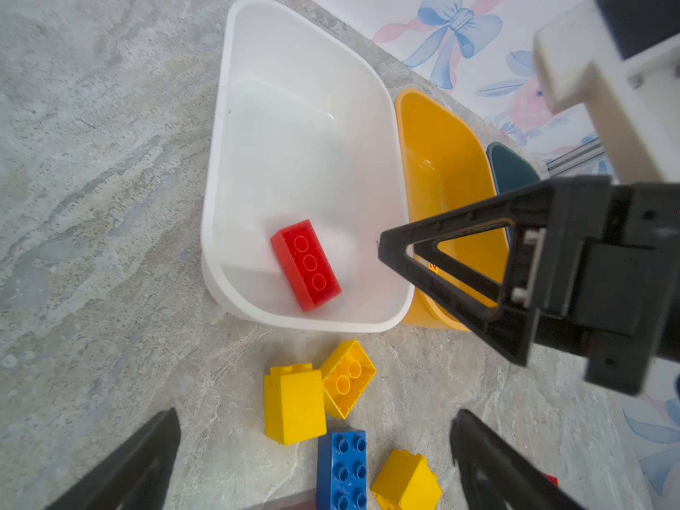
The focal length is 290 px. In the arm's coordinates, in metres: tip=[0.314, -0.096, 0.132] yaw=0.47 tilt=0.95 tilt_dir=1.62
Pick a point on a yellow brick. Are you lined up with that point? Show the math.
Yellow brick: pixel (347, 369)
Where the gripper would land if lowered straight down: (221, 403)
Error right in the picture ≈ 0.091 m
Error up in the picture ≈ 0.021 m
Picture right, in the arm's axes = (cos(yaw), sin(yaw)) = (cos(0.47), sin(0.47)) = (0.892, 0.453)
Picture up, in the arm's axes = (-sin(yaw), cos(yaw)) = (-0.453, 0.892)
Move = error right × picture right + error up × picture up = 0.091 × (0.892, 0.453) + 0.021 × (-0.453, 0.892) = (0.072, 0.060) m
New position = tip + move = (0.314, -0.096) + (0.072, 0.060) = (0.386, -0.036) m
Distance to move = √(0.072² + 0.060²) = 0.094 m
Lined up (within 0.02 m)? 0.094 ≥ 0.02, so no
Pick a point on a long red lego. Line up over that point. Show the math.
Long red lego: pixel (302, 259)
Where the gripper would land if lowered straight down: (221, 403)
Error right in the picture ≈ 0.046 m
Error up in the picture ≈ 0.098 m
Picture right, in the arm's axes = (cos(yaw), sin(yaw)) = (cos(0.47), sin(0.47)) = (0.892, 0.453)
Picture up, in the arm's axes = (-sin(yaw), cos(yaw)) = (-0.453, 0.892)
Move = error right × picture right + error up × picture up = 0.046 × (0.892, 0.453) + 0.098 × (-0.453, 0.892) = (-0.003, 0.108) m
New position = tip + move = (0.314, -0.096) + (-0.003, 0.108) = (0.311, 0.012) m
Distance to move = √((-0.003)² + 0.108²) = 0.108 m
Lined up before the move (within 0.02 m)? 0.108 ≥ 0.02, so no
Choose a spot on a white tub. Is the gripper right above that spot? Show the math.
White tub: pixel (305, 147)
Where the gripper would land if lowered straight down: (221, 403)
Error right in the picture ≈ 0.056 m
Error up in the picture ≈ 0.219 m
Picture right, in the arm's axes = (cos(yaw), sin(yaw)) = (cos(0.47), sin(0.47)) = (0.892, 0.453)
Picture up, in the arm's axes = (-sin(yaw), cos(yaw)) = (-0.453, 0.892)
Move = error right × picture right + error up × picture up = 0.056 × (0.892, 0.453) + 0.219 × (-0.453, 0.892) = (-0.049, 0.221) m
New position = tip + move = (0.314, -0.096) + (-0.049, 0.221) = (0.265, 0.125) m
Distance to move = √((-0.049)² + 0.221²) = 0.226 m
Lined up (within 0.02 m)? 0.226 ≥ 0.02, so no
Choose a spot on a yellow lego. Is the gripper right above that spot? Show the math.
Yellow lego: pixel (293, 394)
Where the gripper would land if lowered straight down: (221, 403)
Error right in the picture ≈ 0.038 m
Error up in the picture ≈ 0.005 m
Picture right, in the arm's axes = (cos(yaw), sin(yaw)) = (cos(0.47), sin(0.47)) = (0.892, 0.453)
Picture up, in the arm's axes = (-sin(yaw), cos(yaw)) = (-0.453, 0.892)
Move = error right × picture right + error up × picture up = 0.038 × (0.892, 0.453) + 0.005 × (-0.453, 0.892) = (0.032, 0.022) m
New position = tip + move = (0.314, -0.096) + (0.032, 0.022) = (0.346, -0.074) m
Distance to move = √(0.032² + 0.022²) = 0.039 m
Lined up (within 0.02 m)? 0.039 ≥ 0.02, so no
